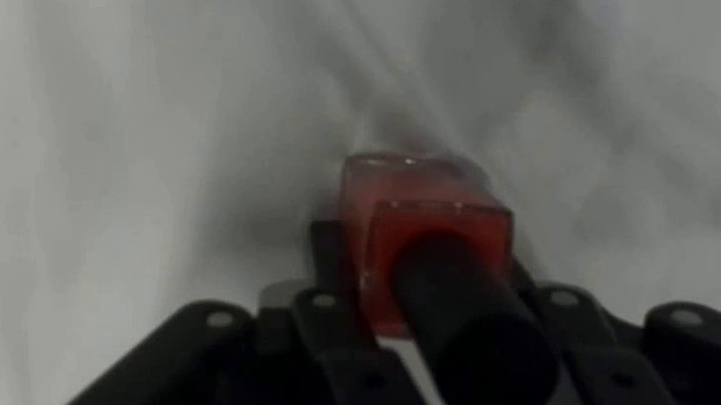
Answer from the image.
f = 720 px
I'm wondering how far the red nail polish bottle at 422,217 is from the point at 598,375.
Roughly 43mm.

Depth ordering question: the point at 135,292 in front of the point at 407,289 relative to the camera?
no

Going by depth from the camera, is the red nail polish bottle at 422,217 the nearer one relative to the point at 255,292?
yes

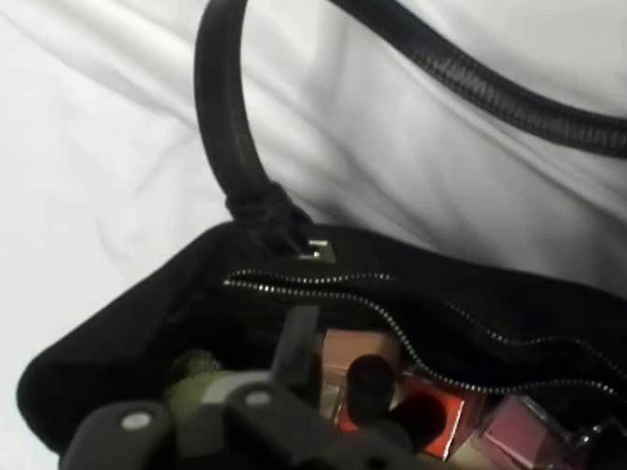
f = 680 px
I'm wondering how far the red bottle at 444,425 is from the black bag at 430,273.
Roughly 70mm.

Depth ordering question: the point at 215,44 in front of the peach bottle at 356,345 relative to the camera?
yes

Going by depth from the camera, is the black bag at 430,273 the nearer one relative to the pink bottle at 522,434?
yes

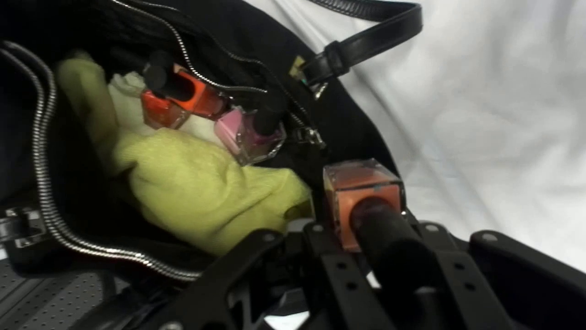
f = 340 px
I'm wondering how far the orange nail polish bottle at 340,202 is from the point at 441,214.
Roughly 207mm.

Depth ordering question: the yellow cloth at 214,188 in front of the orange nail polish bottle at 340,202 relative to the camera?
no

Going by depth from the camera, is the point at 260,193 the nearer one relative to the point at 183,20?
no

